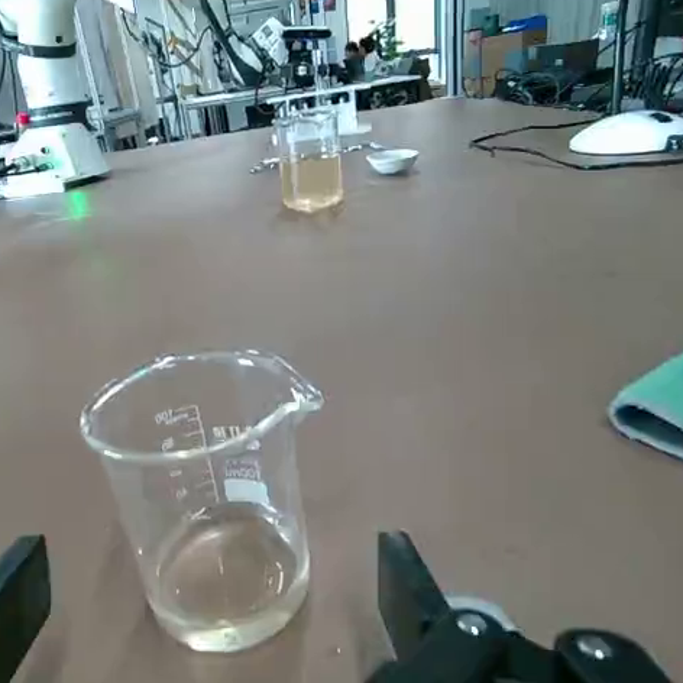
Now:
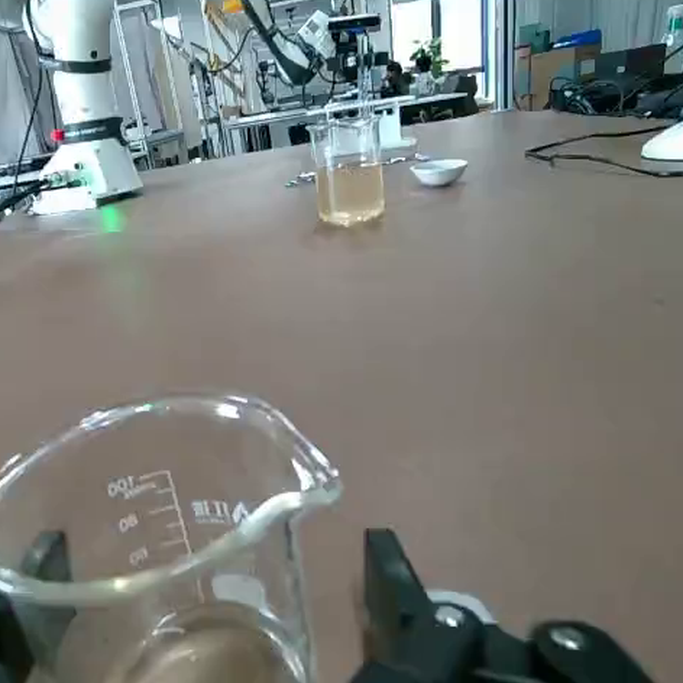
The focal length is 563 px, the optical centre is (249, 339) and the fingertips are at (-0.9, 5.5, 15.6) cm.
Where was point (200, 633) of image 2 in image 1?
[221, 523]
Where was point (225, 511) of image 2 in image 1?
[237, 433]
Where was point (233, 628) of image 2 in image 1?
[244, 520]
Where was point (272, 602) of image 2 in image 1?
[273, 497]
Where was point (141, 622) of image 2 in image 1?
[180, 509]
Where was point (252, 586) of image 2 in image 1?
[257, 488]
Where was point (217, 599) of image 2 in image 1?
[229, 501]
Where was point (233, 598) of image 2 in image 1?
[242, 498]
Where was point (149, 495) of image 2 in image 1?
[183, 423]
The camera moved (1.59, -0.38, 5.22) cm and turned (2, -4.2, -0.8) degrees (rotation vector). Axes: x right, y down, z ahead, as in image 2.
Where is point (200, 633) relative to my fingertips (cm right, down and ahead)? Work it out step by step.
Same point in image 1: (221, 523)
Lens distortion: small
Without the rotation = (221, 523) rotated by (-2, 4.2, 0.8) degrees = (259, 545)
Shift in y = 545 - 633 = -88 px
Pixels from centre = 545 - 339 = 206 px
Depth = (focal length · move down - pixels from centre · move ahead) / shift = (563 · (-0.38) - 206 · 5.22) / (-88) = (-213.94 - 1075.32) / (-88) = -1289.26 / (-88) = 14.7 cm
Right of the camera = (x - centre x) · depth / focal length = (200 - 249) · 14.7 / 563 = -1.3 cm
Down from the camera = (y - centre y) · depth / focal length = (633 - 339) · 14.7 / 563 = 7.7 cm
Offset = (right, down, depth) - fingertips = (-1.3, 7.7, 14.7) - (-0.9, 5.5, 15.6) = (-0.4, 2.2, -0.9) cm
Between the fingers? no
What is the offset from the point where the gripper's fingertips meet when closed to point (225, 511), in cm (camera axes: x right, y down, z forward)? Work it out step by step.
Same point in image 1: (237, 433)
Lens distortion: small
Without the rotation = (237, 433) rotated by (-2, 4.2, 0.8) degrees = (277, 454)
Shift in y = 454 - 511 = -57 px
Pixels from centre = 454 - 339 = 115 px
Depth = (focal length · move down - pixels from centre · move ahead) / shift = (563 · (-0.38) - 115 · 5.22) / (-57) = (-213.94 - 600.3) / (-57) = -814.24 / (-57) = 14.3 cm
Right of the camera = (x - centre x) · depth / focal length = (225 - 249) · 14.3 / 563 = -0.6 cm
Down from the camera = (y - centre y) · depth / focal length = (511 - 339) · 14.3 / 563 = 4.4 cm
Offset = (right, down, depth) - fingertips = (-0.6, 4.4, 14.3) - (-0.9, 5.5, 15.6) = (0.3, -1.1, -1.3) cm
Between the fingers? maybe
